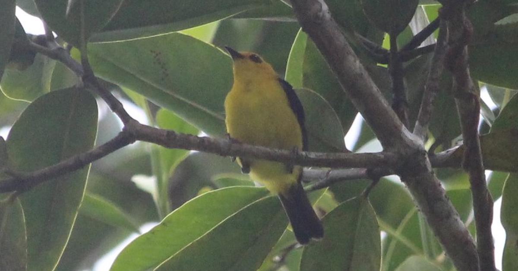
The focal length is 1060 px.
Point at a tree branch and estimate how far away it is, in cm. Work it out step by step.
Location: (431, 83)
Opposite edges: (421, 139), (445, 21)
Span in the image = sqrt((445 - 421)^2 + (139 - 21)^2) = 120 px
Physical span: about 7.5 cm
Distance from the camera = focal length * physical span / span in the image = 1060 * 7.5 / 120 = 66.2 cm
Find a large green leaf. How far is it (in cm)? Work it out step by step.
Location: (170, 75)
Opposite edges: (90, 45), (225, 95)
Span in the image = sqrt((225 - 90)^2 + (95 - 45)^2) = 144 px
Physical span: about 10.7 cm
Distance from the camera = focal length * physical span / span in the image = 1060 * 10.7 / 144 = 78.8 cm
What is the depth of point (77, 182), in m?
0.725
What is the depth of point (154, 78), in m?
0.788
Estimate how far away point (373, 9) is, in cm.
69.3
